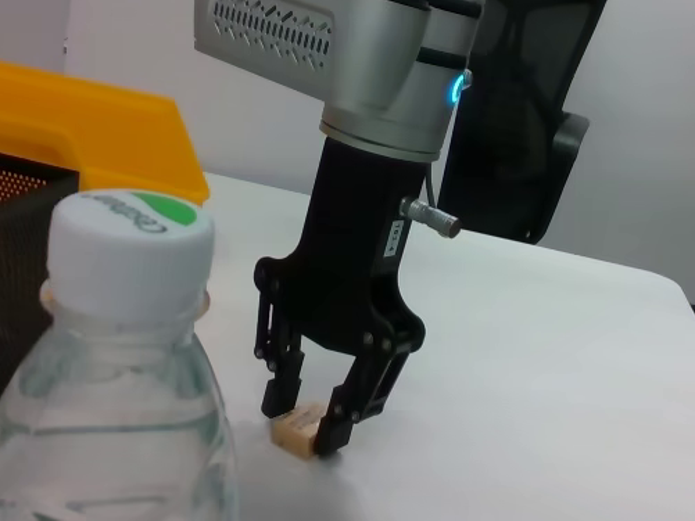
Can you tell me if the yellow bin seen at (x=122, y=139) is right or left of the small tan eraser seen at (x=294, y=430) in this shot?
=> Left
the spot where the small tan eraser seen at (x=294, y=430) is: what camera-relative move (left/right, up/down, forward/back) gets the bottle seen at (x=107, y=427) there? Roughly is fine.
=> 2 cm to the right, 7 cm down and 24 cm forward
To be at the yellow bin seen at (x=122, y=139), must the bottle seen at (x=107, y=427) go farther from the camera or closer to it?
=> Farther
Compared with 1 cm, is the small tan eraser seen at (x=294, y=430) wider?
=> Yep
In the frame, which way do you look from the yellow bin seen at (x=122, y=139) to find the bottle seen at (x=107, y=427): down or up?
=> Down
